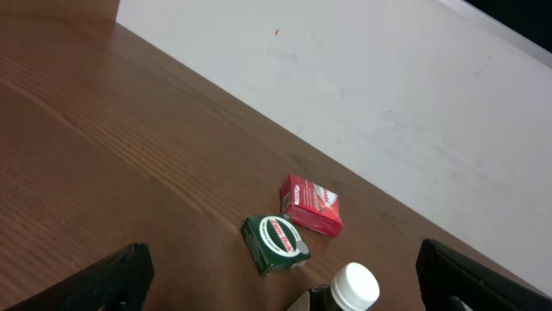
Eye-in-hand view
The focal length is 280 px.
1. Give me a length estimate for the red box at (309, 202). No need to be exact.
about 10 cm
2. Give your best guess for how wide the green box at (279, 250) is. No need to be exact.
about 6 cm
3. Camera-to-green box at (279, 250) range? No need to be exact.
about 30 cm
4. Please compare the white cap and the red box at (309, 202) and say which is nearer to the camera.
the white cap
